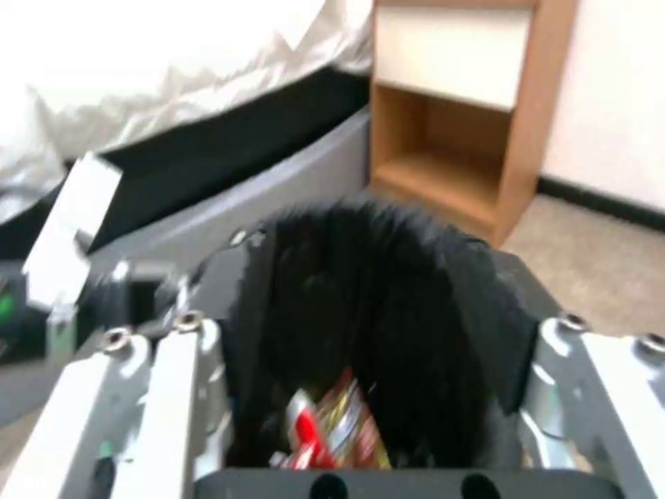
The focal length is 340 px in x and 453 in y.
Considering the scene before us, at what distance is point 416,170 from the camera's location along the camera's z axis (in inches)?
41.26

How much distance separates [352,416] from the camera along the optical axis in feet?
1.20

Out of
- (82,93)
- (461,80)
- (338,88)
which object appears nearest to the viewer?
(82,93)

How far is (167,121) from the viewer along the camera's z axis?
24.31 inches

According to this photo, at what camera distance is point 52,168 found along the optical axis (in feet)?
1.62

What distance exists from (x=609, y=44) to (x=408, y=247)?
0.91 metres

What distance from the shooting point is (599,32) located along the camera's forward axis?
85.1 cm

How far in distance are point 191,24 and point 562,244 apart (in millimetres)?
928

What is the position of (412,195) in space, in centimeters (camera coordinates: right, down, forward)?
(23.3, -12.0, 99.4)

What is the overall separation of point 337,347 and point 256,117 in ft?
1.75

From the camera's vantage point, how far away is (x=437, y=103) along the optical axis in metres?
1.18

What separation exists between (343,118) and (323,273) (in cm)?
72.3

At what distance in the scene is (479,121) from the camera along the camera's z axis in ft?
3.59

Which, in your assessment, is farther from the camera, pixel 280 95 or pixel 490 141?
pixel 490 141

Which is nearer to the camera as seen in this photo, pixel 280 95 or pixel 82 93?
pixel 82 93

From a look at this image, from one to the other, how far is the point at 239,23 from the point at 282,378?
1.741 ft

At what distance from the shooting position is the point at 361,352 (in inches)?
14.56

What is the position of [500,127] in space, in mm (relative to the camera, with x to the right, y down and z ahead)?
(522, -286, 1052)

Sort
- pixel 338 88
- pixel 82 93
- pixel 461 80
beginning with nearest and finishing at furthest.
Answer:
pixel 82 93, pixel 461 80, pixel 338 88

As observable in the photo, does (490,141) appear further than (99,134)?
Yes

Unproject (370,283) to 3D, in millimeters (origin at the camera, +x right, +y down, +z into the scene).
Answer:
(38, 24, 340)

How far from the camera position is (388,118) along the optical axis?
104.5 centimetres

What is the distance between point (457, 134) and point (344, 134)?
0.44 metres
